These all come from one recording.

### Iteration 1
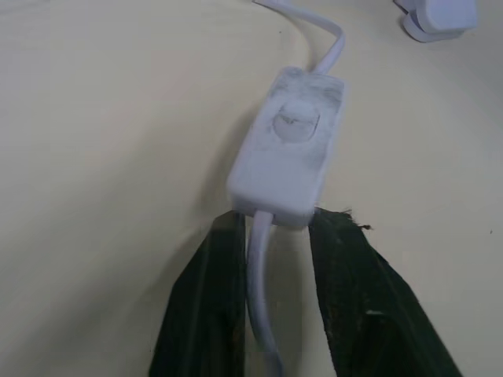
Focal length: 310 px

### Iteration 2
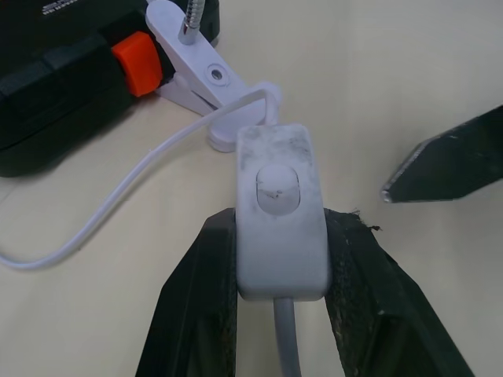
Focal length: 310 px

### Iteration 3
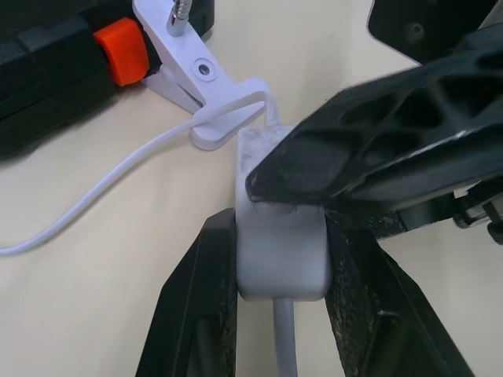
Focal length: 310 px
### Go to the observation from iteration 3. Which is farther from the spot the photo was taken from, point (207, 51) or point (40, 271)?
Point (207, 51) is the more distant one.

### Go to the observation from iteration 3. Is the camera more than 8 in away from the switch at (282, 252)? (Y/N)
N.

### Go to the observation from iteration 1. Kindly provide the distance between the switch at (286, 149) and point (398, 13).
It's about 8.7 in.

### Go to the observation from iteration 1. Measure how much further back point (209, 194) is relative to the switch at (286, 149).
Estimated 1.0 in.

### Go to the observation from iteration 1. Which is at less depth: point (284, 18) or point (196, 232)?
Point (196, 232) is closest.

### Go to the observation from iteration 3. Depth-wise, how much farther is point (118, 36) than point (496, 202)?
Close to 4.0 in.

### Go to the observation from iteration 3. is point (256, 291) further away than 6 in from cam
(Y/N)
N.

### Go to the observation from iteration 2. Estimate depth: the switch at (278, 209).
3.1 in or so.

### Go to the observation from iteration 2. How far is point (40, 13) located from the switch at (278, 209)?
It comes to 9.1 in.

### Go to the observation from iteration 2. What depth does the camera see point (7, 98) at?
Approximately 6.6 in.

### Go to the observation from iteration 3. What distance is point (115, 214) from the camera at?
Its depth is about 7.3 in.

